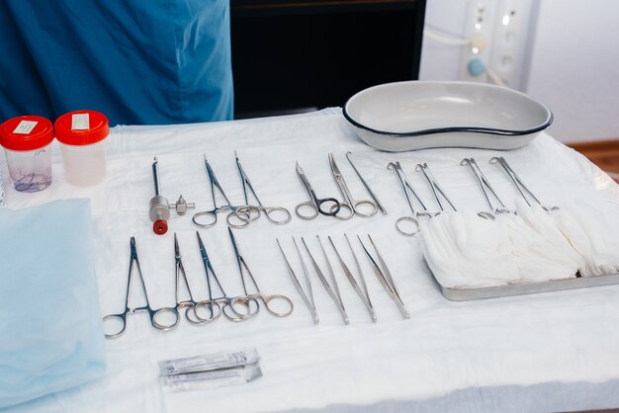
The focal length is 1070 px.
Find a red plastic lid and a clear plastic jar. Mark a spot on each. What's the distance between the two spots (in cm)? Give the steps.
Red plastic lid: pixel (81, 127), depth: about 127.4 cm
Clear plastic jar: pixel (83, 145), depth: about 127.7 cm
Gap in the image plane: about 2.1 cm
Depth gap = 127.7 - 127.4 = 0.3 cm
Distance = sqrt(gap in the image plane^2 + depth gap^2) = sqrt(2.1^2 + 0.3^2) = 2.1 cm
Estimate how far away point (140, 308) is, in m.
1.113
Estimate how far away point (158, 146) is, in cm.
139.9
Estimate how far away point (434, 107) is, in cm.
149.7
